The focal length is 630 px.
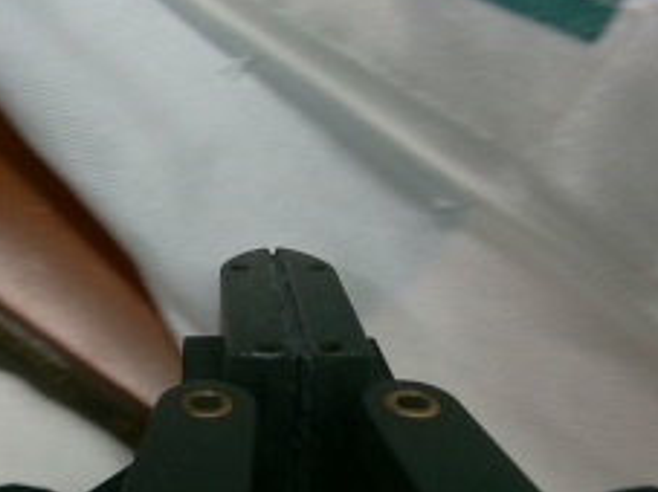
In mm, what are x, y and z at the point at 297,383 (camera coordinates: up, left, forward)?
(-17, 4, 80)

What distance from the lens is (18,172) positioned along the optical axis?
13.6cm

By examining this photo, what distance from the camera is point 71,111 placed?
0.445ft

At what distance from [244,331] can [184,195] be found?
5.6 cm

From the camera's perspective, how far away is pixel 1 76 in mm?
135

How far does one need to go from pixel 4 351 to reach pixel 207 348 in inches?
3.25

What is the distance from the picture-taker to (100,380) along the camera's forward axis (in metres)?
0.11

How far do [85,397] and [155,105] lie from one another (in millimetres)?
67

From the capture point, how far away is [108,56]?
0.464 feet

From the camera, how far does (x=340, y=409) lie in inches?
3.16

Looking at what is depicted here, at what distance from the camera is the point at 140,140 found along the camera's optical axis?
0.454 feet

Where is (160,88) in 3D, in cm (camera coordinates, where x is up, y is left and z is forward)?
(3.7, 3.9, 14.3)

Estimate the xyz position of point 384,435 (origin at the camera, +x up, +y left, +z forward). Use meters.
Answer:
(-0.020, -0.006, 0.068)

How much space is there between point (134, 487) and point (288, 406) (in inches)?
1.06

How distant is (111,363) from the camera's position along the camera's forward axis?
0.370 ft

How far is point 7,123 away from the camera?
14.1cm
